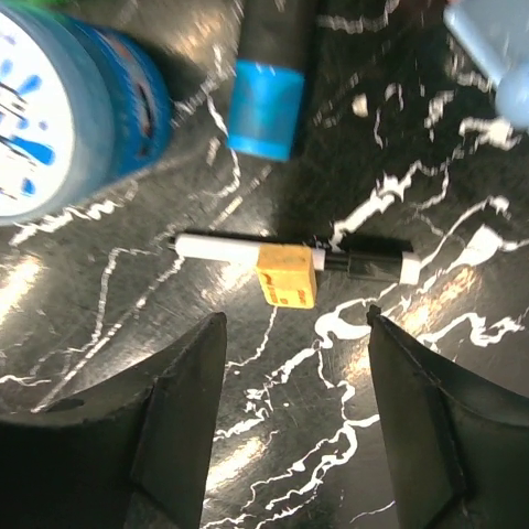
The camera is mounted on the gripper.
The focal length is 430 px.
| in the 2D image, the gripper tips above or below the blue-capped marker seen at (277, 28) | Below. |
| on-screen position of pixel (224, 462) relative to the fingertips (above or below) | Below. |
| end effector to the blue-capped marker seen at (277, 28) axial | 0.08 m. |
